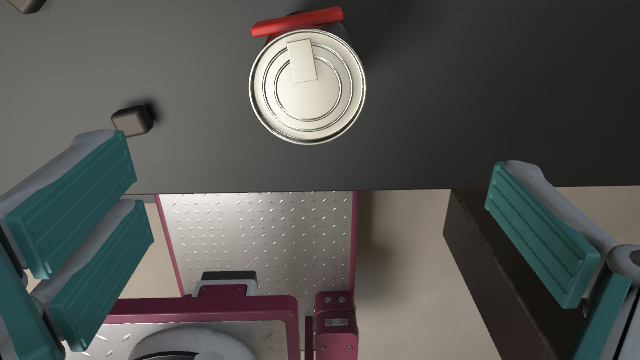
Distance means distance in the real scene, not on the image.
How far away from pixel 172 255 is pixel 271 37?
98.3 centimetres

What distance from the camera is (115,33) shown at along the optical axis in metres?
0.296

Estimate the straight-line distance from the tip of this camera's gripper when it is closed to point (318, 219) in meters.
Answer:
0.906

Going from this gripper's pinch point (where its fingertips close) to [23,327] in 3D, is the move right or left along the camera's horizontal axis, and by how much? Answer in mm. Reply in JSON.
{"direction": "left", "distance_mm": 41}

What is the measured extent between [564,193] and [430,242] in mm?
473

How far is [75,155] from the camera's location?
10.3 cm

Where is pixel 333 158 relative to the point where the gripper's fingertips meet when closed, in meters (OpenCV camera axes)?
(0.014, -0.022, 0.221)

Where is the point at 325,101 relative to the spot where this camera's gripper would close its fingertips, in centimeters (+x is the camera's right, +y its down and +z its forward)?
(0.5, -5.1, 10.5)

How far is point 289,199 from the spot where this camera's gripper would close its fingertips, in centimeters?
87.1

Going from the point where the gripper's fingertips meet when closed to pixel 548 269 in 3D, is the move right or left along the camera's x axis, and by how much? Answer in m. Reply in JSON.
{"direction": "right", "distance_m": 0.062}

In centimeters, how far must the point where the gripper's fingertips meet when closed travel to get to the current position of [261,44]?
20.7

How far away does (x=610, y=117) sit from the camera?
0.339 meters

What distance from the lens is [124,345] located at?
45.2 centimetres

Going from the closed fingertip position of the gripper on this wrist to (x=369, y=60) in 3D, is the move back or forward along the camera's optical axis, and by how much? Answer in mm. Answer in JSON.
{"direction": "forward", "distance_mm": 177}

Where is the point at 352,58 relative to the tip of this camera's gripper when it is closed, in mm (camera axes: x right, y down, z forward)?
(21, -74, 92)

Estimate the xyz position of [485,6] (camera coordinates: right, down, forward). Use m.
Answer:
(0.126, -0.132, 0.291)

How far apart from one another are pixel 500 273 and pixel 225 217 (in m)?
0.688

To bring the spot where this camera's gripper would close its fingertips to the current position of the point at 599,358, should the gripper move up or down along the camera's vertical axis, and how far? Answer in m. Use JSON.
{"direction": "down", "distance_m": 0.028}

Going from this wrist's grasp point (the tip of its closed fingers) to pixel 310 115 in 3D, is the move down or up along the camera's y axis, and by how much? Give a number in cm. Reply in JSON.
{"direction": "up", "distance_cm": 4.3}

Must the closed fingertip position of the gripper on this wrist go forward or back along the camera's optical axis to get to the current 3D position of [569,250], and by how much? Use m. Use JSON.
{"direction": "back", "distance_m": 0.040}
